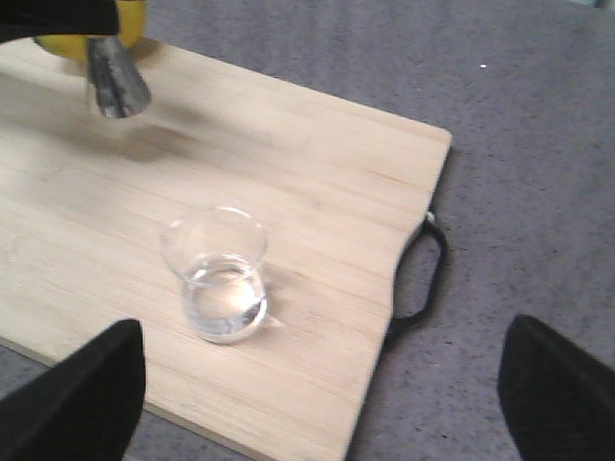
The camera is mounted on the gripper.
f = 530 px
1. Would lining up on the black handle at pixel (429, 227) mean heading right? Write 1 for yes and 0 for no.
1
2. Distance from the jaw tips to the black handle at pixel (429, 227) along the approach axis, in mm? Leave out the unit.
236
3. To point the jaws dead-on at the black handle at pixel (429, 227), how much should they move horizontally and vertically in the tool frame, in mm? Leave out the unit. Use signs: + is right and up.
(69, -68)
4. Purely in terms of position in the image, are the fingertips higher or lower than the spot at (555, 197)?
lower
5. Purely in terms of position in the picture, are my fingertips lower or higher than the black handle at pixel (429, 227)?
lower
